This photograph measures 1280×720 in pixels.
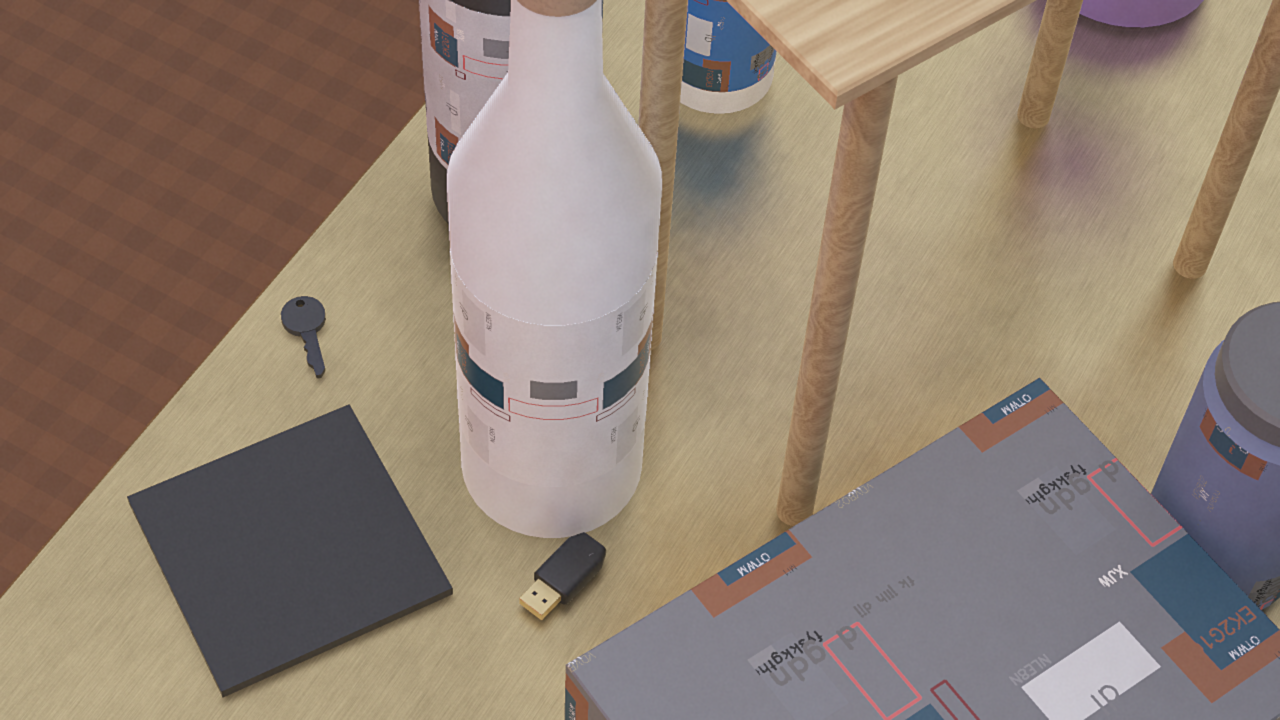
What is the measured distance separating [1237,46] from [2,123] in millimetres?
1334

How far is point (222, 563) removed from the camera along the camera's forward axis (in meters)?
0.91

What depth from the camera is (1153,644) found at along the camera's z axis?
0.84 metres

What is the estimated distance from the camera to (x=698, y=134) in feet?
3.46

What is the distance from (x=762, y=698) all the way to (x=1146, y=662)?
143 millimetres

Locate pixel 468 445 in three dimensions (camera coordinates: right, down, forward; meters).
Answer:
(-0.069, 0.034, 0.906)

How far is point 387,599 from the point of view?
35.52 inches

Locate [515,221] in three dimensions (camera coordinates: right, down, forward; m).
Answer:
(-0.042, -0.047, 0.768)

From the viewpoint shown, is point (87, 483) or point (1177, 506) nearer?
point (1177, 506)

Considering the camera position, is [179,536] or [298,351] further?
[298,351]

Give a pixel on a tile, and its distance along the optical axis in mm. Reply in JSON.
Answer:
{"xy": [288, 549], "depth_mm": 914}

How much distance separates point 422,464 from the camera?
3.102 feet

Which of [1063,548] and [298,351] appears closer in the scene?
[1063,548]

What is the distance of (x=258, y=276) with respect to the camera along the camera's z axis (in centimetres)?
200.7

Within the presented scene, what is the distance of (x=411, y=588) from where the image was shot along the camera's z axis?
0.91 metres

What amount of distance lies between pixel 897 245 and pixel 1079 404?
0.11 metres

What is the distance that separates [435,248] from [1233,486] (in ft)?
1.21

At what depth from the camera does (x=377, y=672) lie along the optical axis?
2.919 ft
